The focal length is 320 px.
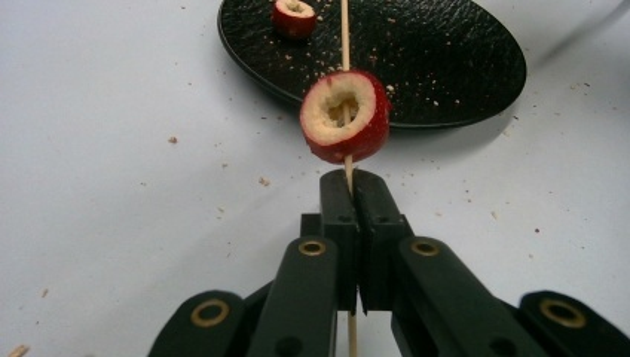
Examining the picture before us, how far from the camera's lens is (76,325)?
11.2 centimetres

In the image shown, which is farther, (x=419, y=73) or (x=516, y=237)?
(x=419, y=73)

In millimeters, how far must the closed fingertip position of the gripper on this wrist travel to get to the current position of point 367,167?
63

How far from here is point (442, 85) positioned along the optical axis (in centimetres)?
20.5

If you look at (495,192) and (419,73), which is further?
(419,73)

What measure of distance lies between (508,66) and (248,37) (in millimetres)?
172

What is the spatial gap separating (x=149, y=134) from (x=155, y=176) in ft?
0.10

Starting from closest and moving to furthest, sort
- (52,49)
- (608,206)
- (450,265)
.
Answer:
1. (450,265)
2. (608,206)
3. (52,49)

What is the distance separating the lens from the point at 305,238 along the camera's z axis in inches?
2.97

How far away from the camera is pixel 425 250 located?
0.07 meters

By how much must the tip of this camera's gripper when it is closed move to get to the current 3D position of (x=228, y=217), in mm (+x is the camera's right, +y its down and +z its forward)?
(-49, 10, 31)

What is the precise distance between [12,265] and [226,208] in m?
0.08

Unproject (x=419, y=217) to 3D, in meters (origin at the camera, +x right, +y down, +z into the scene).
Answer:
(0.050, 0.019, 0.155)

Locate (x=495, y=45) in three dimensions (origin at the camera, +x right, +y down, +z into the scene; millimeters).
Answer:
(130, -96, 231)

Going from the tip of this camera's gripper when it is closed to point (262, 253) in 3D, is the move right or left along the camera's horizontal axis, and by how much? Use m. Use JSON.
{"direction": "left", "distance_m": 0.032}

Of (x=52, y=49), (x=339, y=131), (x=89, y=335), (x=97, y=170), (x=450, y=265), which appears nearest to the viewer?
(x=450, y=265)

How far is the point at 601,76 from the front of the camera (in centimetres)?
25.7

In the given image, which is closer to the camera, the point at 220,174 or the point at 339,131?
the point at 339,131

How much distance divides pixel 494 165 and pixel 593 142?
8.1 cm

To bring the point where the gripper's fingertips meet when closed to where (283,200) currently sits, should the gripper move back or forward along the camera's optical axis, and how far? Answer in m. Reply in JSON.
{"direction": "forward", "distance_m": 0.040}

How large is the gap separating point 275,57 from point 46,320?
16.7cm

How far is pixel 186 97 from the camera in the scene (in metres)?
0.19

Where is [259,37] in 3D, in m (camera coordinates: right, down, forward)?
(-0.037, -0.092, 0.210)

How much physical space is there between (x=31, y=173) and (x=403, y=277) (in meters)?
0.17

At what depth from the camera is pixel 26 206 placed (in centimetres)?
13.7

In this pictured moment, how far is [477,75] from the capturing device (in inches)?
8.37

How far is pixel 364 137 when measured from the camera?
0.284 feet
